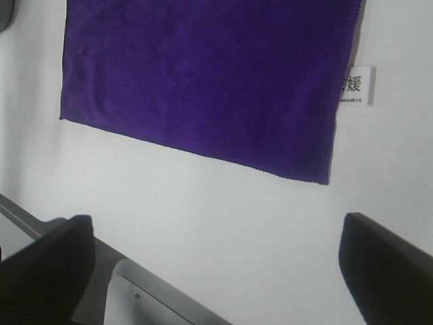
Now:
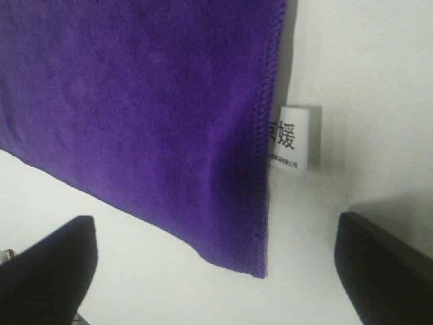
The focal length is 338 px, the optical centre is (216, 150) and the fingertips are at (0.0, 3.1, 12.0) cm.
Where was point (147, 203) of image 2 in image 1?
[233, 146]
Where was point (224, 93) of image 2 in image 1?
[312, 61]
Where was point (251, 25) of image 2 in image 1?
[335, 20]
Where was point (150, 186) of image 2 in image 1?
[238, 133]
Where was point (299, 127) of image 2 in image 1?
[364, 77]
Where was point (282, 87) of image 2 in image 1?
[352, 56]
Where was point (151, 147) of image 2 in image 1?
[244, 104]
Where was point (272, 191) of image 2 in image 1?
[339, 124]
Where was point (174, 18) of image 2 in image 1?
[278, 18]
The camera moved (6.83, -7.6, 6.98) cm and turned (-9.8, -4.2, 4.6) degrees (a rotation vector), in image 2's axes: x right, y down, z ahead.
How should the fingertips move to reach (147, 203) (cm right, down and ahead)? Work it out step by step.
In image 1: (233, 146)
Lens distortion: small
Without the rotation = (233, 146) rotated by (9.8, 4.2, -4.6) degrees = (256, 85)
Parallax in y = 85 - 203 = -118 px
Pixels from centre = 85 - 150 = -65 px
Depth = (focal length * move down - pixels from centre * move ahead) / parallax = (338 * (-7.6) - (-65) * 6.98) / (-118) = (-2568.8 - (-453.7)) / (-118) = -2115.1 / (-118) = 17.9 cm
Right of the camera = (x - centre x) * depth / focal length = (147 - 216) * 17.9 / 338 = -3.7 cm
Down from the camera = (y - centre y) * depth / focal length = (203 - 150) * 17.9 / 338 = 2.8 cm
Offset = (right, down, depth) - fingertips = (-3.7, 2.8, 17.9) - (0.0, 3.1, 12.0) = (-3.7, -0.3, 5.9) cm
Between the fingers? no
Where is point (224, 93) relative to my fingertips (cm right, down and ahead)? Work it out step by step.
In image 1: (312, 61)
Lens distortion: small
Without the rotation = (312, 61) rotated by (9.8, 4.2, -4.6) degrees = (336, -17)
Parallax in x = 336 - 224 = 112 px
Pixels from centre = 336 - 216 = 120 px
Depth = (focal length * move right - pixels from centre * move ahead) / parallax = (338 * 6.83 - 120 * 6.98) / 112 = (2308.54 - 837.6) / 112 = 1470.94 / 112 = 13.1 cm
Right of the camera = (x - centre x) * depth / focal length = (224 - 216) * 13.1 / 338 = 0.3 cm
Down from the camera = (y - centre y) * depth / focal length = (93 - 150) * 13.1 / 338 = -2.2 cm
Offset = (right, down, depth) - fingertips = (0.3, -2.2, 13.1) - (0.0, 3.1, 12.0) = (0.3, -5.3, 1.1) cm
Between the fingers? no
